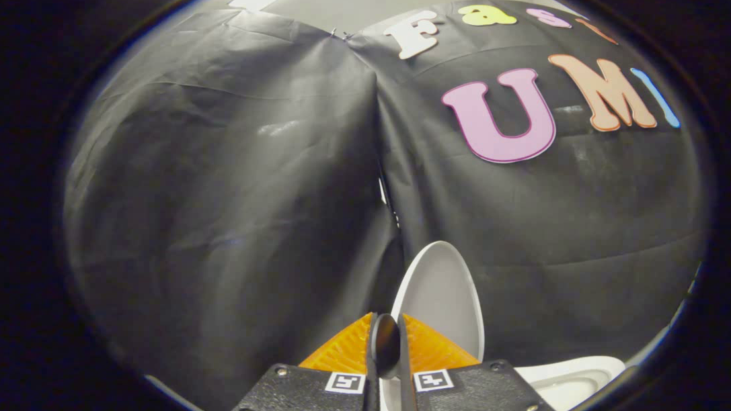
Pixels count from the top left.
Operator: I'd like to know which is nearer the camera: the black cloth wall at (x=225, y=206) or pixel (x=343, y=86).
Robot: the black cloth wall at (x=225, y=206)
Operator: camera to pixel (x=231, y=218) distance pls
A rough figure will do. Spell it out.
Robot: two hundred seventy-three millimetres
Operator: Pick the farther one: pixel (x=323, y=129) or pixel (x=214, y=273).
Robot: pixel (x=323, y=129)
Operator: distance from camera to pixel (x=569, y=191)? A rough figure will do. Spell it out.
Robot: three hundred forty-five millimetres
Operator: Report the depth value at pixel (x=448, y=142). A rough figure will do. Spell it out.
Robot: five hundred sixty millimetres
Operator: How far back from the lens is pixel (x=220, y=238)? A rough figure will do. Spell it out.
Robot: two hundred fifty-three millimetres
